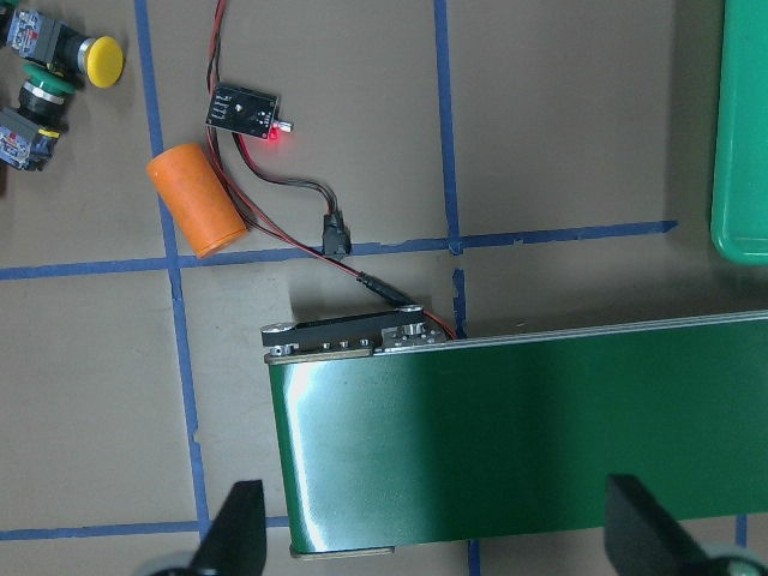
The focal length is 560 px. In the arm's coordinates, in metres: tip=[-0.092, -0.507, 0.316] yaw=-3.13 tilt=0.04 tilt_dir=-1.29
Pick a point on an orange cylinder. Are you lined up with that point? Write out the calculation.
Orange cylinder: pixel (187, 185)
Going straight down, the gripper lands at: (411, 344)
Error right in the image ≈ -0.168 m
Error up in the image ≈ 0.123 m
Image right, in the arm's axes = (cos(yaw), sin(yaw)) = (cos(-3.13), sin(-3.13)) = (-1.000, -0.012)
Image up, in the arm's axes = (-sin(yaw), cos(yaw)) = (0.012, -1.000)
Move = error right * image right + error up * image up = -0.168 * (-1.000, -0.012) + 0.123 * (0.012, -1.000) = (0.169, -0.121) m
New position = tip + move = (-0.092, -0.507) + (0.169, -0.121) = (0.077, -0.628) m
Distance to move = sqrt(0.169^2 + (-0.121)^2) = 0.208 m
Lined up (within 0.02 m)? 0.208 >= 0.02, so no
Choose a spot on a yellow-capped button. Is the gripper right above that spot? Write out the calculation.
Yellow-capped button: pixel (105, 54)
Going straight down, the gripper lands at: (411, 344)
Error right in the image ≈ -0.231 m
Error up in the image ≈ 0.226 m
Image right, in the arm's axes = (cos(yaw), sin(yaw)) = (cos(-3.13), sin(-3.13)) = (-1.000, -0.012)
Image up, in the arm's axes = (-sin(yaw), cos(yaw)) = (0.012, -1.000)
Move = error right * image right + error up * image up = -0.231 * (-1.000, -0.012) + 0.226 * (0.012, -1.000) = (0.234, -0.223) m
New position = tip + move = (-0.092, -0.507) + (0.234, -0.223) = (0.142, -0.730) m
Distance to move = sqrt(0.234^2 + (-0.223)^2) = 0.323 m
Lined up (within 0.02 m)? 0.323 >= 0.02, so no
